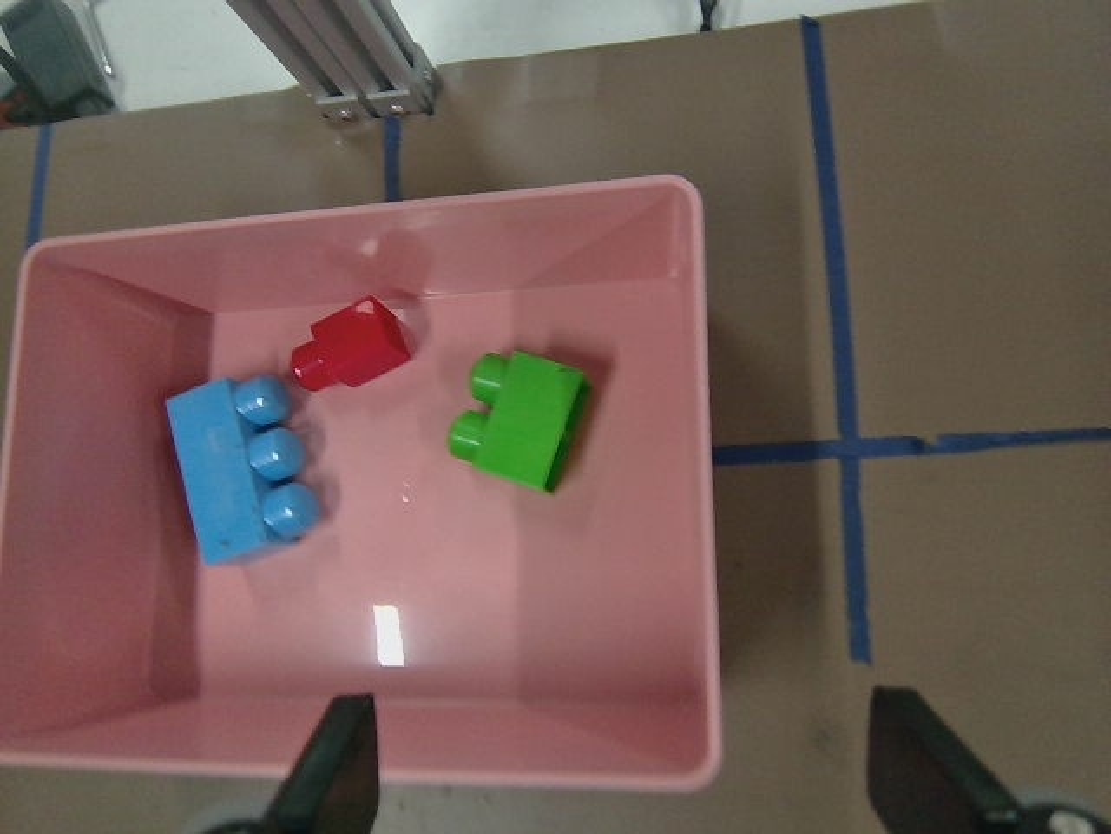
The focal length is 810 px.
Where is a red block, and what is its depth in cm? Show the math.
Location: (356, 346)
Endpoints: (293, 375), (397, 323)
Size in pixels = √((397 − 293)² + (375 − 323)²) = 116 px
Real size ≈ 6.3 cm
Depth = focal length × real size / size in pixels = 810 × 6.3 / 116 = 44.0 cm
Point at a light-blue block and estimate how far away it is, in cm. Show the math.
Location: (236, 459)
Endpoints: (221, 379), (264, 547)
Size in pixels = √((264 − 221)² + (547 − 379)²) = 173 px
Real size ≈ 9.4 cm
Depth = focal length × real size / size in pixels = 810 × 9.4 / 173 = 44.0 cm
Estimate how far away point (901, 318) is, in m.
0.41
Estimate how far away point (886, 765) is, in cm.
13.8
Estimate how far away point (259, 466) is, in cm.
42.6
